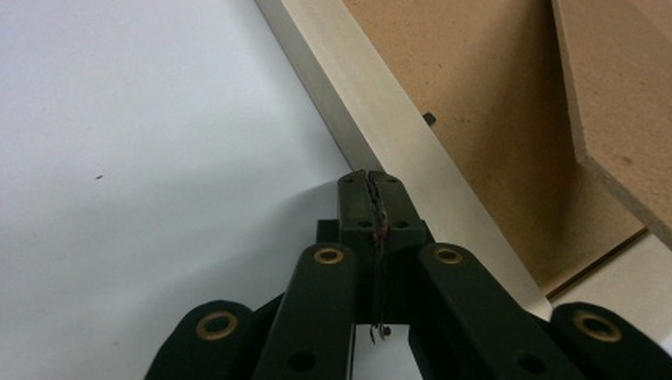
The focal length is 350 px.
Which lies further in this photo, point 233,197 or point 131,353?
point 233,197

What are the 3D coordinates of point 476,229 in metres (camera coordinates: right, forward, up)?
(0.044, 0.108, -0.012)

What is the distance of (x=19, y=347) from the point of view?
84 millimetres

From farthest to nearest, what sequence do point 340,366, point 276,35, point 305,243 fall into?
point 276,35 → point 305,243 → point 340,366

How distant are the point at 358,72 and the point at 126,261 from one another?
9.7 cm

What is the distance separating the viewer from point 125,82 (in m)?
0.120

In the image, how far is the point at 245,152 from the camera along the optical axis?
0.387 feet

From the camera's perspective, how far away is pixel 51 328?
0.086 metres

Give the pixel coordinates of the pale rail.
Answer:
[380,118]

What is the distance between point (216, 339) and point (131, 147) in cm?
8.2

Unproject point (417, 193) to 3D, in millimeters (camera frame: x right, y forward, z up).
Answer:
(24, 104, -1)

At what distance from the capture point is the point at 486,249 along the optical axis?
10.5 centimetres

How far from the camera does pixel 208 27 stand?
0.138m

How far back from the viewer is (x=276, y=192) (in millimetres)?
114

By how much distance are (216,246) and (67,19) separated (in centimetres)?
10.4

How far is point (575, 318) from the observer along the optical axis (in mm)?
58

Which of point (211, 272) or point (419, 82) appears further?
point (419, 82)

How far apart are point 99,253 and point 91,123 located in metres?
0.044
